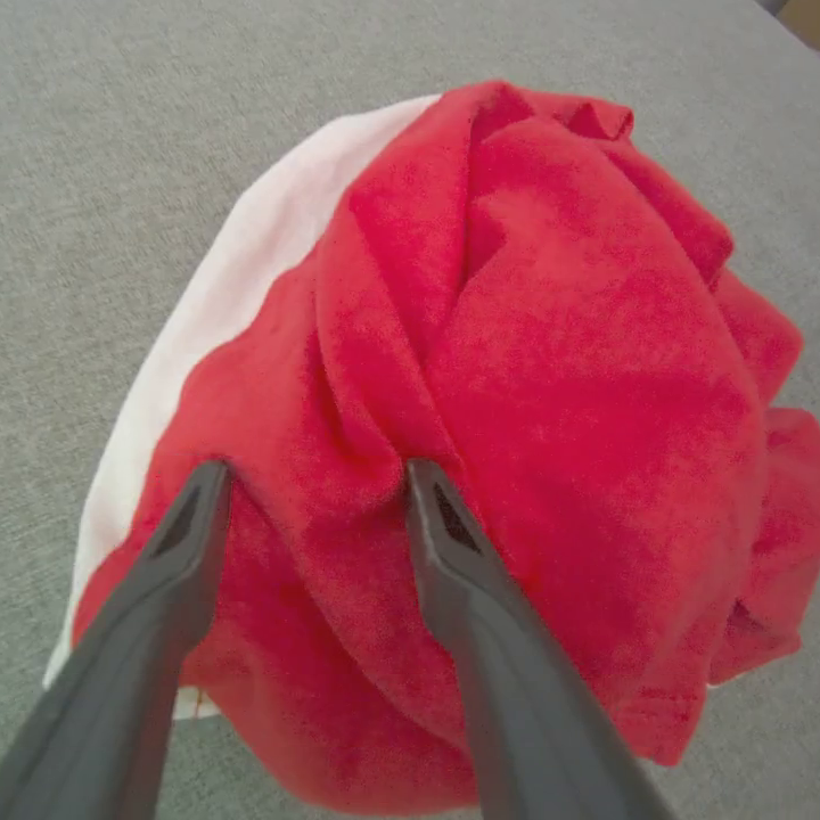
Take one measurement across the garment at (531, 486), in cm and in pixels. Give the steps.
Physical size ≈ 17.2 cm
Edges: (175, 310), (800, 620)
Size in pixels = √((800 − 175)² + (620 − 310)²) = 698 px
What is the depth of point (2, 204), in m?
0.166
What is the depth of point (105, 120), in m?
0.191
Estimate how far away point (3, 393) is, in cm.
14.1
